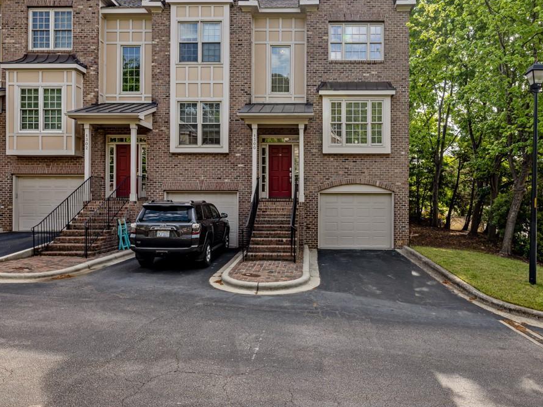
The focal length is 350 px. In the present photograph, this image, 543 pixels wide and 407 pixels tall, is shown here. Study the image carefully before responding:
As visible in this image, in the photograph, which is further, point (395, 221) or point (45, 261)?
point (395, 221)

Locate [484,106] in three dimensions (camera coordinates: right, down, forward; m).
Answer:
(8.70, -3.95, 13.26)

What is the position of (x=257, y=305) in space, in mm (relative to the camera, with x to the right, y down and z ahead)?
(-245, 2044, 7064)

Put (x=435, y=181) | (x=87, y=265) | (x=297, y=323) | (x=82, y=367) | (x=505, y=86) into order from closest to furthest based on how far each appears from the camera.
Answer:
(x=82, y=367), (x=297, y=323), (x=87, y=265), (x=505, y=86), (x=435, y=181)

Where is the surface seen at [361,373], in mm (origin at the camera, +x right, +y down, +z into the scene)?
(1157, 2172, 4354)

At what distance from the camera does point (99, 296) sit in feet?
25.5

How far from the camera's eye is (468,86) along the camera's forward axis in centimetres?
1273

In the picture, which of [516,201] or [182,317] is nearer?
[182,317]

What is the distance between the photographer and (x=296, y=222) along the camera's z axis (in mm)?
12065

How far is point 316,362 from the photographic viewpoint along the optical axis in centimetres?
466

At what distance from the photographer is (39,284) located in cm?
874

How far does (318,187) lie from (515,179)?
8.22 metres

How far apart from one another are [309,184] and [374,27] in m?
7.03

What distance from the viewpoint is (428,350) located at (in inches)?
196

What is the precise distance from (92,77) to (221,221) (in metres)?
9.01

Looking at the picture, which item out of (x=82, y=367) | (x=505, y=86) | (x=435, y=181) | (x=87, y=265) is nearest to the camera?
(x=82, y=367)

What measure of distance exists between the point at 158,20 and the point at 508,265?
53.2 feet

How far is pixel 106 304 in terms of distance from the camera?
285 inches

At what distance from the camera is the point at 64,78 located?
15.3m

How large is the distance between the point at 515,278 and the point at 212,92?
500 inches

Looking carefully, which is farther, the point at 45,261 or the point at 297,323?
the point at 45,261

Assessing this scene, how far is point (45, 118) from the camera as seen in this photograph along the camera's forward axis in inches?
614

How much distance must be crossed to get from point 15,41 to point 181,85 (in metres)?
7.42
